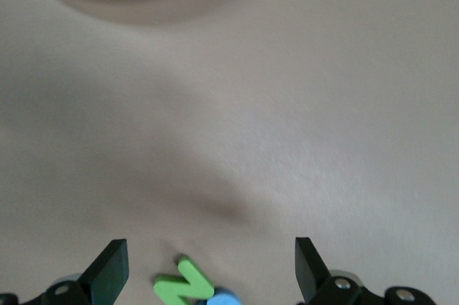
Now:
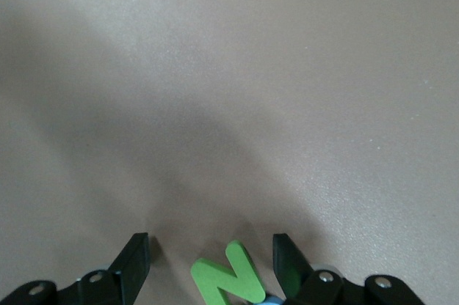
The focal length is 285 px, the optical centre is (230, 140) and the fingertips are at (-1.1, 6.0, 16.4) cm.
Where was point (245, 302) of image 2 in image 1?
[200, 300]
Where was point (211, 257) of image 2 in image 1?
[167, 272]
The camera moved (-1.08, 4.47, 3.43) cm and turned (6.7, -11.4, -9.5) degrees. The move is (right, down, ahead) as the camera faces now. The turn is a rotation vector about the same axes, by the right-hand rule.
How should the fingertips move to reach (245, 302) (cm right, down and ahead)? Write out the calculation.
Same point in image 1: (200, 300)
Lens distortion: small
With the camera's turn undone = (200, 300) rotated by (-6.7, 11.4, 9.5) degrees = (226, 342)
Shift in y = 342 - 302 = 40 px
Pixels from centre = 342 - 140 = 202 px
Depth = (focal length * move down - pixels from centre * move ahead) / shift = (285 * 4.47 - 202 * 3.43) / 40 = (1273.95 - 692.86) / 40 = 581.09 / 40 = 14.5 cm
Right of the camera = (x - centre x) * depth / focal length = (245 - 230) * 14.5 / 285 = 0.8 cm
Down from the camera = (y - centre y) * depth / focal length = (302 - 140) * 14.5 / 285 = 8.2 cm
Offset = (right, down, depth) - fingertips = (0.8, 8.2, 14.5) - (-1.1, 6.0, 16.4) = (1.9, 2.2, -1.9) cm
Between the fingers? no
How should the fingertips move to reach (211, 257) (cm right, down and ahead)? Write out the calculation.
Same point in image 1: (167, 272)
Lens distortion: small
With the camera's turn undone = (167, 272) rotated by (-6.7, 11.4, 9.5) degrees = (198, 302)
Shift in y = 302 - 257 = 45 px
Pixels from centre = 302 - 140 = 162 px
Depth = (focal length * move down - pixels from centre * move ahead) / shift = (285 * 4.47 - 162 * 3.43) / 45 = (1273.95 - 555.66) / 45 = 718.29 / 45 = 16.0 cm
Right of the camera = (x - centre x) * depth / focal length = (211 - 230) * 16.0 / 285 = -1.1 cm
Down from the camera = (y - centre y) * depth / focal length = (257 - 140) * 16.0 / 285 = 6.6 cm
Offset = (right, down, depth) - fingertips = (-1.1, 6.6, 16.0) - (-1.1, 6.0, 16.4) = (0.0, 0.6, -0.4) cm
Between the fingers? yes
